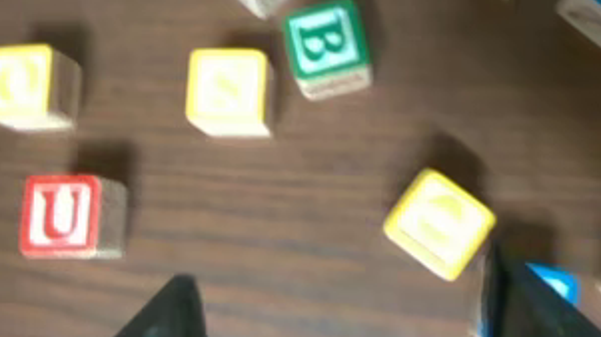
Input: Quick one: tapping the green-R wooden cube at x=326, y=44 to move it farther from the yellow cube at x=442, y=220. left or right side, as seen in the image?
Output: Right.
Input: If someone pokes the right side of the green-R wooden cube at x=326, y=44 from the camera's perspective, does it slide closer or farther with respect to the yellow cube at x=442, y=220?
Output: Farther.
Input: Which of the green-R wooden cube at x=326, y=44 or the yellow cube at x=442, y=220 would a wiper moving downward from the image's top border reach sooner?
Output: The green-R wooden cube.
